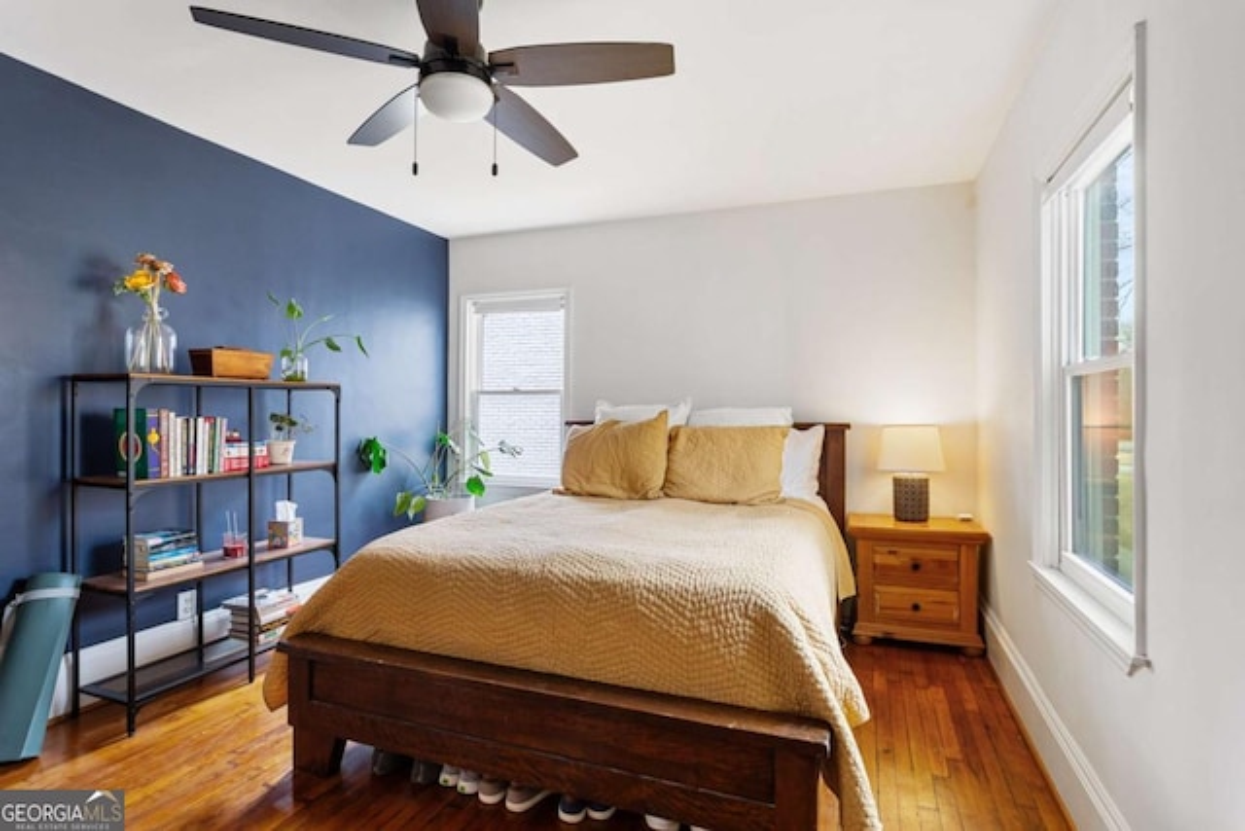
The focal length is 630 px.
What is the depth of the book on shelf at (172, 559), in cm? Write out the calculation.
Opposite edges: (134, 563), (201, 555)
Actual size ≈ 27.3 cm
Apparent size = √((201 − 134)² + (563 − 555)²) = 67 px
Depth = focal length × actual size / apparent size = 630 × 27.3 / 67 = 256.7 cm
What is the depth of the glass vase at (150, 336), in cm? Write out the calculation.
Opposite edges: (148, 308), (148, 373)
Actual size ≈ 25.5 cm
Apparent size = 373 − 308 = 65 px
Depth = focal length × actual size / apparent size = 630 × 25.5 / 65 = 247.2 cm
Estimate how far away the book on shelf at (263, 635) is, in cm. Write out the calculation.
Opposite edges: (229, 634), (283, 632)
Actual size ≈ 24.9 cm
Apparent size = √((283 − 229)² + (634 − 632)²) = 54 px
Depth = focal length × actual size / apparent size = 630 × 24.9 / 54 = 290.5 cm
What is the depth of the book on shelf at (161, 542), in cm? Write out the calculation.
Opposite edges: (132, 543), (197, 538)
Actual size ≈ 26.6 cm
Apparent size = √((197 − 132)² + (543 − 538)²) = 65 px
Depth = focal length × actual size / apparent size = 630 × 26.6 / 65 = 257.8 cm
